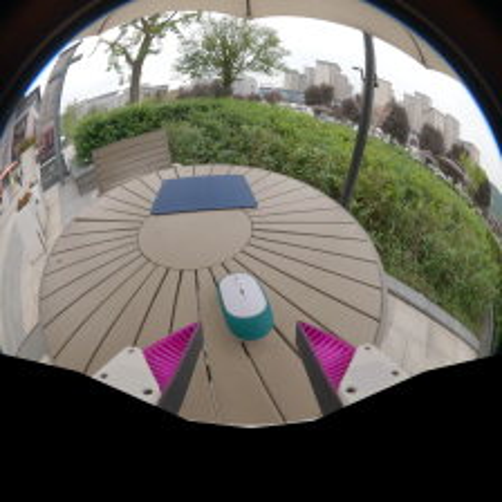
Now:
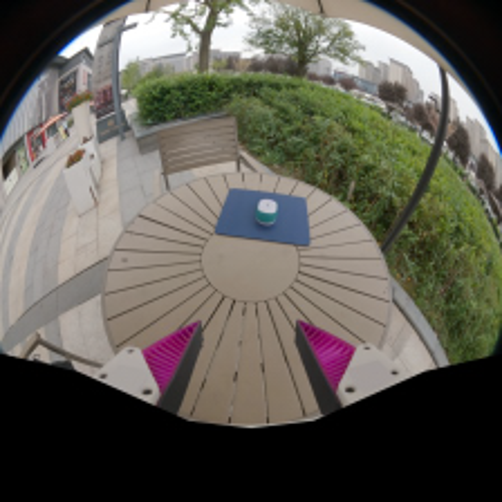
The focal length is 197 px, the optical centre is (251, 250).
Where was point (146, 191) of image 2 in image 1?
hidden
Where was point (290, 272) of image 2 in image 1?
[242, 231]
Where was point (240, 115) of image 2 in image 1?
[170, 140]
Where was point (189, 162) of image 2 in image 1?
[124, 180]
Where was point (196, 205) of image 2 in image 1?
[130, 198]
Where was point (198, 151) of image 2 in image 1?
[131, 167]
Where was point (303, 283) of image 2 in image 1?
[262, 242]
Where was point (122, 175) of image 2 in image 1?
[65, 218]
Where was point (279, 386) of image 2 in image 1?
[277, 366]
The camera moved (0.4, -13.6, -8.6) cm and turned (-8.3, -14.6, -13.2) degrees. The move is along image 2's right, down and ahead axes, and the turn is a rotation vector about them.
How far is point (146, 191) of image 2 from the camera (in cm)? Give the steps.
Match in image 1: hidden, so can't triangulate
Estimated depth ≈ 181.5 cm
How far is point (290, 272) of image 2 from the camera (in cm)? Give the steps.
Match in image 1: (242, 231)
Lens distortion: small
With the camera's turn undone = (242, 231) rotated by (8.3, 14.6, 13.2) degrees = (301, 205)
Shift in y = 205 − 272 = -67 px
Pixels from centre = 205 − 250 = -45 px
Depth = (focal length × move down − pixels from centre × move ahead) / shift = (197 × (-13.6) − (-45) × (-8.6)) / (-67) = (-2679.2 − 387) / (-67) = -3066.2 / (-67) = 45.8 cm
